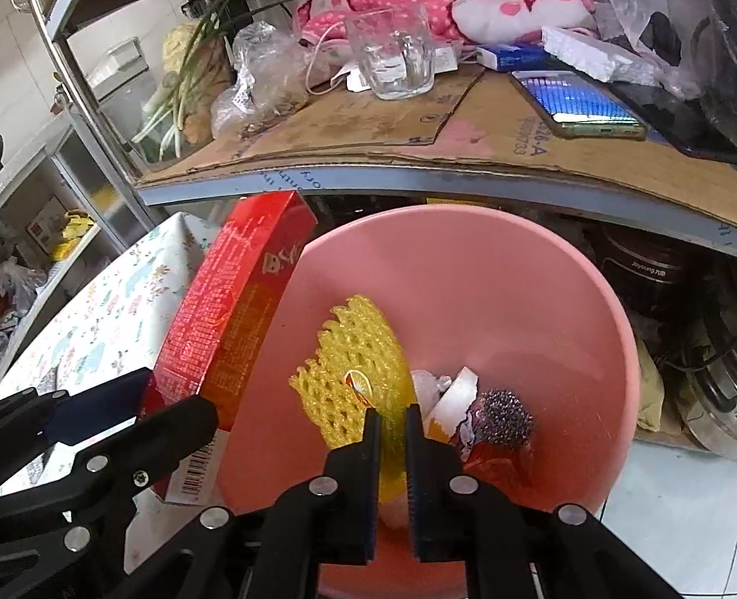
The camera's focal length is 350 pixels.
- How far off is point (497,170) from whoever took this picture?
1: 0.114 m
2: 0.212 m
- 2
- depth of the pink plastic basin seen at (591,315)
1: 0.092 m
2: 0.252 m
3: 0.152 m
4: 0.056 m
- 3
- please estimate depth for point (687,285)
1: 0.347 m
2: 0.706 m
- 1
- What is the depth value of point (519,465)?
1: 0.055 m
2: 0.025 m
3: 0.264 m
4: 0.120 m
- 3
